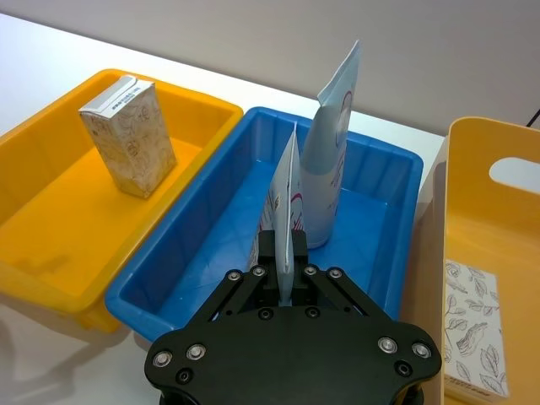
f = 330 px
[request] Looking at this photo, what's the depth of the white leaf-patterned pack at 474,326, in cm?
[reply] Approximately 24.5 centimetres.
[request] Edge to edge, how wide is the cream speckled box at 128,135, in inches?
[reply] That'd be about 2.6 inches.
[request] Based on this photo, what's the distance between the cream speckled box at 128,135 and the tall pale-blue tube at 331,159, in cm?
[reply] Around 17.7 centimetres.
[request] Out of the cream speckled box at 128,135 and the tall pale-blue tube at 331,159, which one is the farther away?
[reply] Looks like the cream speckled box.
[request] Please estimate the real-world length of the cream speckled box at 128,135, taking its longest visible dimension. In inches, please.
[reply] Estimated 4.2 inches.
